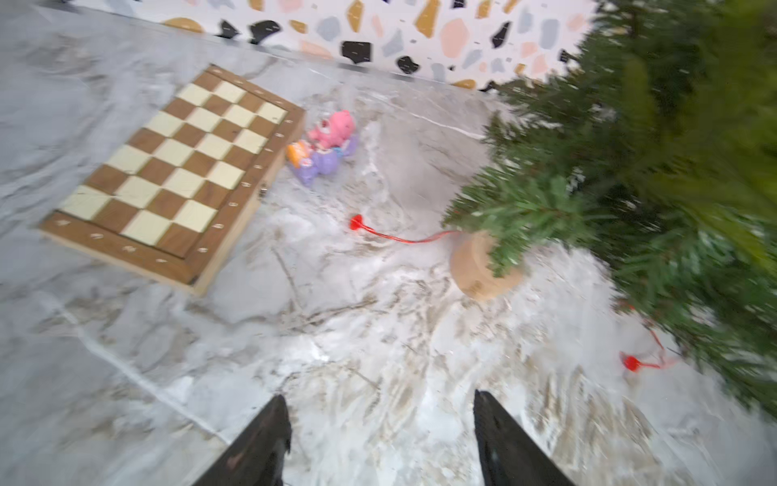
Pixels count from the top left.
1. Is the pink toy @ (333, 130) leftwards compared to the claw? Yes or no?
yes
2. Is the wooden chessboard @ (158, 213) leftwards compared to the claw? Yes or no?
yes
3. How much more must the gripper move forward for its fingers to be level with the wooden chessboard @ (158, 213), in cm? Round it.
Roughly 17 centimeters ahead of the tips.
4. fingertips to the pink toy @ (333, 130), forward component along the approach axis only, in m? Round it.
Close to 0.32 meters.
